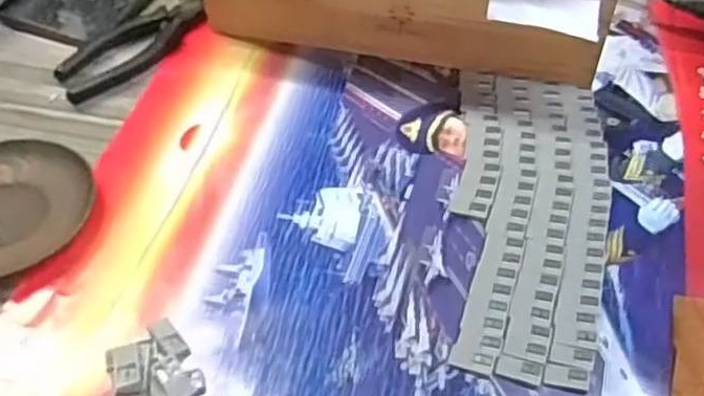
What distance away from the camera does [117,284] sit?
20.16 inches

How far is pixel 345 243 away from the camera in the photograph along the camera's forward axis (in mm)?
530

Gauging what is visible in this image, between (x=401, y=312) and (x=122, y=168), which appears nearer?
(x=401, y=312)

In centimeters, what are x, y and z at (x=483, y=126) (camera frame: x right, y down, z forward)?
(10.9, -5.9, 59.3)

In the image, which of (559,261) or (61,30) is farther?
(61,30)

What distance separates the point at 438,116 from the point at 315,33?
13.8 centimetres

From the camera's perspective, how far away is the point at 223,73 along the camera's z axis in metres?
0.638

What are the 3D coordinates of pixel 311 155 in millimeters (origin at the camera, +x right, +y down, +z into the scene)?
(-27, -34, 580)

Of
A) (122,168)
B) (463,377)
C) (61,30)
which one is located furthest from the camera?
(61,30)

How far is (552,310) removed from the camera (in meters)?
0.481

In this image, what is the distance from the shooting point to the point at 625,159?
567mm

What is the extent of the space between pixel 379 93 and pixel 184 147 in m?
0.160

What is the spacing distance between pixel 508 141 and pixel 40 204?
33.9cm

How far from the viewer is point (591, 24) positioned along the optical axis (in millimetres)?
538

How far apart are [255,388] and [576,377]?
194 mm

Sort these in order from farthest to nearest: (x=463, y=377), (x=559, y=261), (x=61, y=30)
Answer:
(x=61, y=30) → (x=559, y=261) → (x=463, y=377)

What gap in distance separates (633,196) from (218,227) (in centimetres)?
30.6

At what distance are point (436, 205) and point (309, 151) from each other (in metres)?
0.109

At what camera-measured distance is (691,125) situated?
593 millimetres

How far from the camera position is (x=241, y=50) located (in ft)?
2.146

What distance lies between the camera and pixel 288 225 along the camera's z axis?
540 mm

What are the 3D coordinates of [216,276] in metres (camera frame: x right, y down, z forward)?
(-0.085, 0.050, 0.515)
